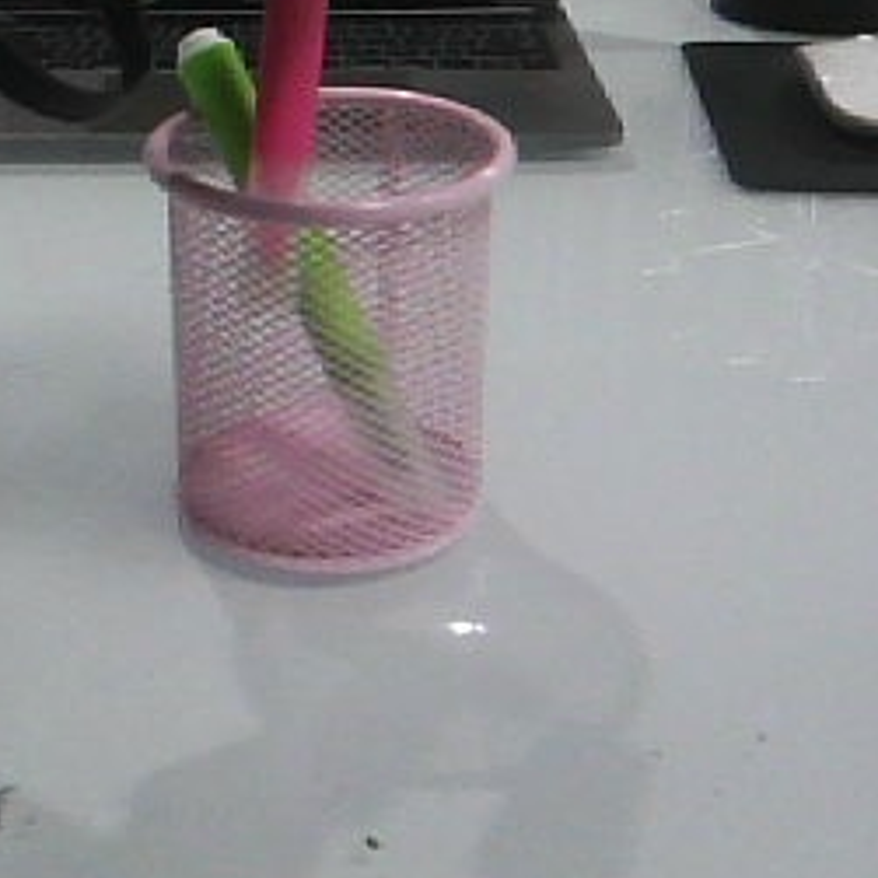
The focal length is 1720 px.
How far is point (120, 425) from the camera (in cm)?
50.4
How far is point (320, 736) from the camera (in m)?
0.373
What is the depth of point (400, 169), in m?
0.458
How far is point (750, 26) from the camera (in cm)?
87.2
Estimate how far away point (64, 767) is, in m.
0.362
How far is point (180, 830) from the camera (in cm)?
34.4
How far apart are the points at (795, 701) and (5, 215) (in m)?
0.377
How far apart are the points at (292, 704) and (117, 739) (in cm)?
3.9
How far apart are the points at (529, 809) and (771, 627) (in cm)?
8.9
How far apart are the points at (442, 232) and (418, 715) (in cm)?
10.7
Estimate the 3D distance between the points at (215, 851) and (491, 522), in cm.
13.4
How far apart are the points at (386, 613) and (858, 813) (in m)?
0.117
